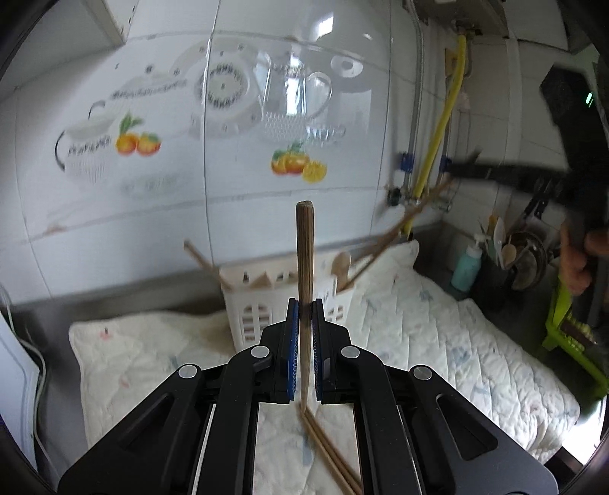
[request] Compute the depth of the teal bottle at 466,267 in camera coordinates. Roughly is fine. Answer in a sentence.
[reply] That's 507 millimetres.
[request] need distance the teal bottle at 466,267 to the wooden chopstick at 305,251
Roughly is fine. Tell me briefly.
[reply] About 580 millimetres apart.
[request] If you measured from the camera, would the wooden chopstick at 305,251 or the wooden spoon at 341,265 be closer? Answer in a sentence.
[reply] The wooden chopstick is nearer.
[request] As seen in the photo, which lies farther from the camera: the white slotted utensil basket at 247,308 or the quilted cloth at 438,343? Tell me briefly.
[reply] Probably the quilted cloth.
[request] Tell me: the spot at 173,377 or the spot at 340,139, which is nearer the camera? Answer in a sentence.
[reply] I'd say the spot at 173,377.
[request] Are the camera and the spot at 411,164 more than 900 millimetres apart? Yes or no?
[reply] No
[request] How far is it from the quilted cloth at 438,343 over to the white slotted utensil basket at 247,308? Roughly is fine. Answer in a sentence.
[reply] The distance is about 349 millimetres.
